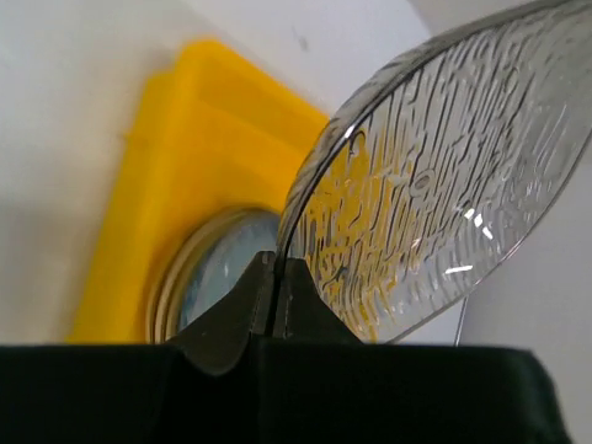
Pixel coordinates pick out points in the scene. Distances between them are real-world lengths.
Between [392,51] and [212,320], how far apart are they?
19.63 inches

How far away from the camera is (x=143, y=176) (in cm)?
27.4

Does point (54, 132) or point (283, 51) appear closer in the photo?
point (54, 132)

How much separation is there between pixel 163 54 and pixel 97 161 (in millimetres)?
84

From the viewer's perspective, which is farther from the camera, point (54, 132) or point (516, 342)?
point (516, 342)

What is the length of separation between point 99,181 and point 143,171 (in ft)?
0.119

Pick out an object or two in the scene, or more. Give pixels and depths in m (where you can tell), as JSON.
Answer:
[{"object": "bin", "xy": [196, 158], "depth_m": 0.342}, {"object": "glass plate", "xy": [473, 158]}]

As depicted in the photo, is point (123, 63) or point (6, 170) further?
point (123, 63)

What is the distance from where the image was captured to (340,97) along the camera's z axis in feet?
1.536

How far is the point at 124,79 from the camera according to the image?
297mm

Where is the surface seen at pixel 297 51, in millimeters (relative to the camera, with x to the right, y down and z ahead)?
(1, -147, 412)

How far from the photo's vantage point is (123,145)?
0.991 ft

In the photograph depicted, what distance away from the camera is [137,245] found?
255 mm

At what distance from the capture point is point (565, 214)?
840 mm

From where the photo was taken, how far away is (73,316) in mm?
290

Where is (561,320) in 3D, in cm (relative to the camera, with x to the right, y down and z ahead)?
(44.0, 16.3, 79.4)

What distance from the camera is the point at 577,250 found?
81.1 centimetres

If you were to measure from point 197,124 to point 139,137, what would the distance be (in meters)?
0.055
